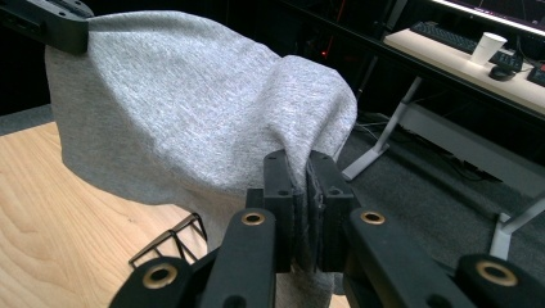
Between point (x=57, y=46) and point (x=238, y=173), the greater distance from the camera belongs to point (x=57, y=46).
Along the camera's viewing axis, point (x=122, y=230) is 39.2 cm out.
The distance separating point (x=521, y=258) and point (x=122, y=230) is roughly 173.9 cm.
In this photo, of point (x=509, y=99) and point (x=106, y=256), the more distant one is point (x=509, y=99).
